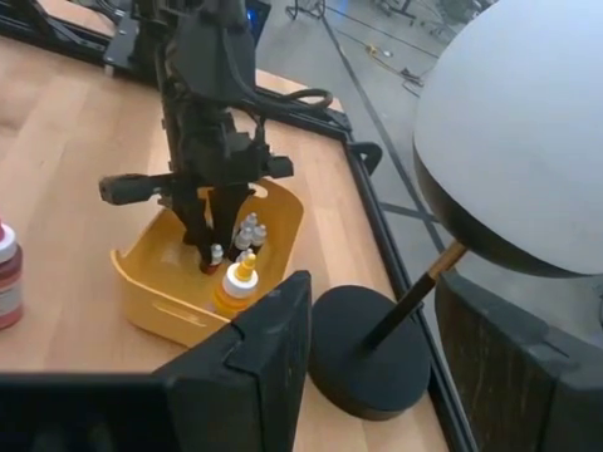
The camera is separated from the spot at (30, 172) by 17.9 in.
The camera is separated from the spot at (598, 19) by 8.6 in.
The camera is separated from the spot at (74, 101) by 22.4 in.
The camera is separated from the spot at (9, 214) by 16.2 in.
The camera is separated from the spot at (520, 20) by 9.6 in.
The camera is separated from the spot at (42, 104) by 21.2 in.
